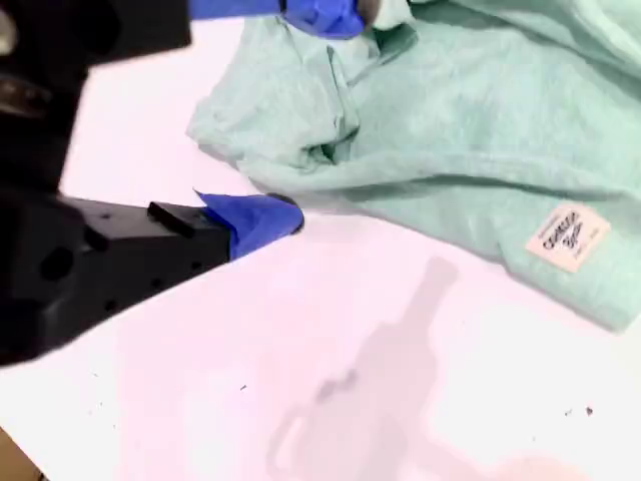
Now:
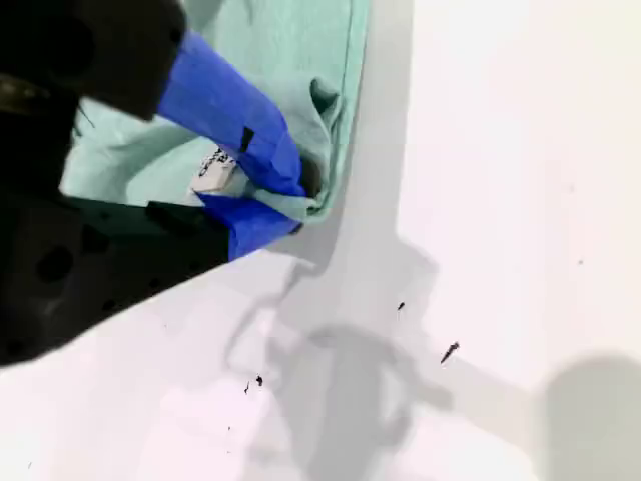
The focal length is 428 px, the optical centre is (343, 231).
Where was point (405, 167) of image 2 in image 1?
out of view
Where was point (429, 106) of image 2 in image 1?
out of view
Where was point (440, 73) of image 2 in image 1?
out of view
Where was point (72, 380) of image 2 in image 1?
[280, 292]
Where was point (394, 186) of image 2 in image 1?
out of view
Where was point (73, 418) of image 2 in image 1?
[271, 327]
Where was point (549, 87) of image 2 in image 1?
out of view
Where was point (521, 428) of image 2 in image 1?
out of view
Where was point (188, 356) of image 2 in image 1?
[459, 303]
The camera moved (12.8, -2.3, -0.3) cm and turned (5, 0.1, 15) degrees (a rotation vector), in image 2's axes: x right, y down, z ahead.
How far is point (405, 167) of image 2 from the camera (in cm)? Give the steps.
In image 1: out of view, so can't triangulate
Estimated depth ≈ 13.1 cm
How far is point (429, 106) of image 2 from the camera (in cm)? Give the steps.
In image 1: out of view, so can't triangulate
Estimated depth ≈ 12.6 cm
